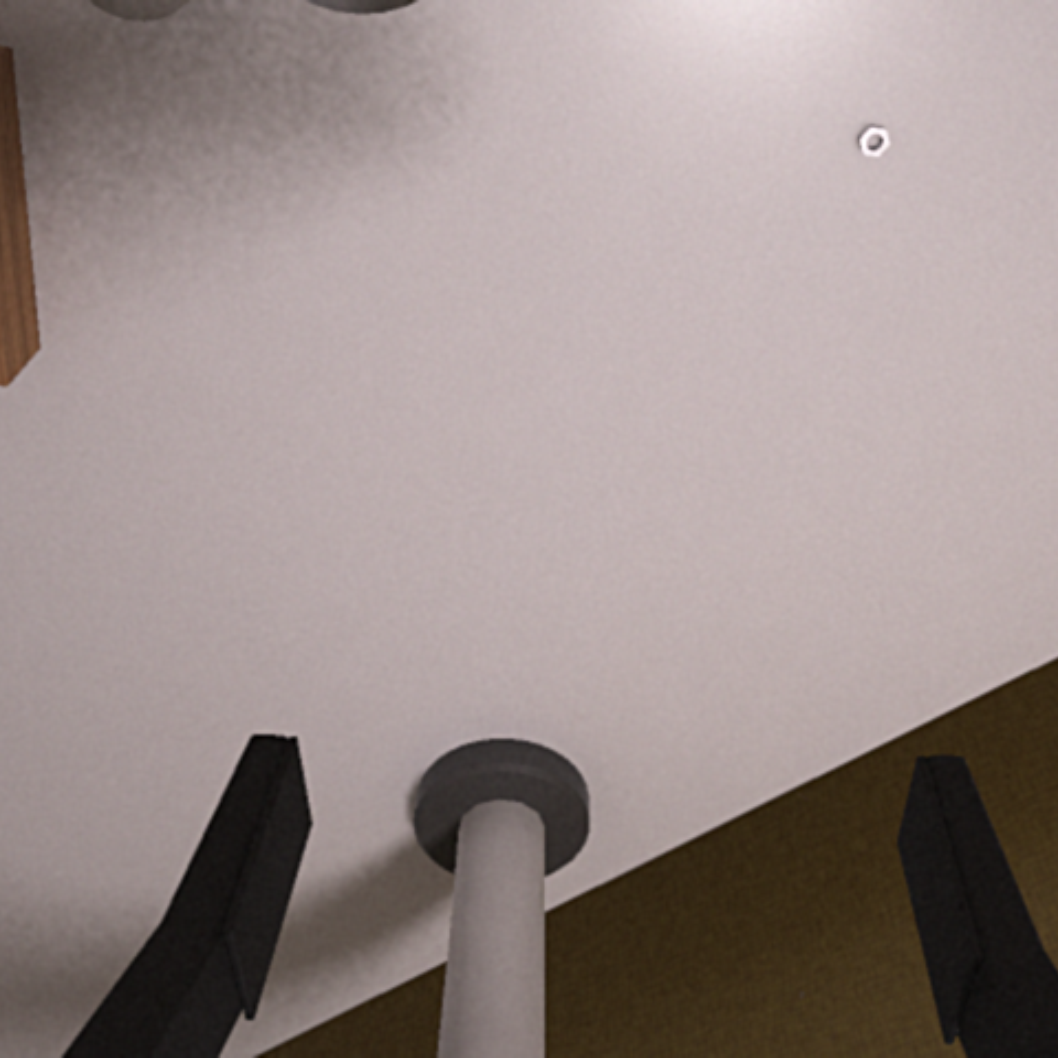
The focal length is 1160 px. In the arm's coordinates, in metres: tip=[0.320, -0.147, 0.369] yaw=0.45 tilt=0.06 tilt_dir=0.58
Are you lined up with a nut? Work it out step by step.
Nut: pixel (876, 148)
Spot straight below the gripper: (569, 118)
Error right in the image ≈ 0.112 m
Error up in the image ≈ -0.010 m
Image right, in the arm's axes = (cos(yaw), sin(yaw)) = (cos(0.45), sin(0.45)) = (0.900, 0.435)
Image up, in the arm's axes = (-sin(yaw), cos(yaw)) = (-0.435, 0.900)
Move = error right × image right + error up × image up = 0.112 × (0.900, 0.435) + (-0.010) × (-0.435, 0.900) = (0.105, 0.040) m
Goal = tip + move = (0.320, -0.147) + (0.105, 0.040) = (0.425, -0.107) m
Distance to move = √(0.105² + 0.040²) = 0.112 m
Lined up (within 0.02 m)? 0.112 ≥ 0.02, so no
